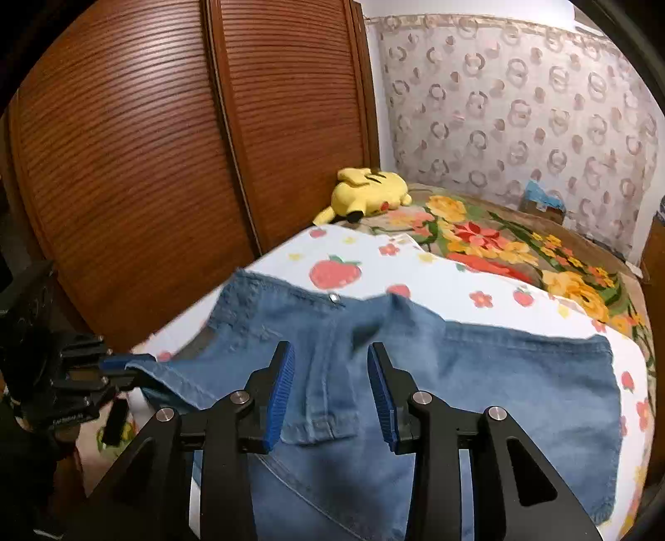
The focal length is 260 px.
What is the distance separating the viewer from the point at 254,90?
2.121 ft

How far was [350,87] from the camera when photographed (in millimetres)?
924

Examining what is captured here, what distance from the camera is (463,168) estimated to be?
1.604m

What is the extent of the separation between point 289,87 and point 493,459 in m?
1.028

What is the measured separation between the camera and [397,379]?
92mm

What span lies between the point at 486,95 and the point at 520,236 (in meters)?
1.119

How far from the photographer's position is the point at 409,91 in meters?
1.500

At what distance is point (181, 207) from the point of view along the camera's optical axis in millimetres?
651

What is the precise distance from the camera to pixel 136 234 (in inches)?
22.52

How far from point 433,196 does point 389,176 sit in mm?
253

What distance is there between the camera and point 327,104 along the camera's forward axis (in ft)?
2.898

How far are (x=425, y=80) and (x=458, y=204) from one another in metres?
1.113

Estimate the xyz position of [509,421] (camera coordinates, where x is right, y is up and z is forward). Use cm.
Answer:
(5.8, -4.3, 6.1)

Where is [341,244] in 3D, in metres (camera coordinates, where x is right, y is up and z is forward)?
(0.023, 0.081, 0.497)

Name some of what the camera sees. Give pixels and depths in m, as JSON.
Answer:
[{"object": "fruit-print sheet", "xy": [416, 266], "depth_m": 0.404}]

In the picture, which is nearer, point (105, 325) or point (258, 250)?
point (105, 325)

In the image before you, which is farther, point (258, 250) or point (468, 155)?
point (468, 155)
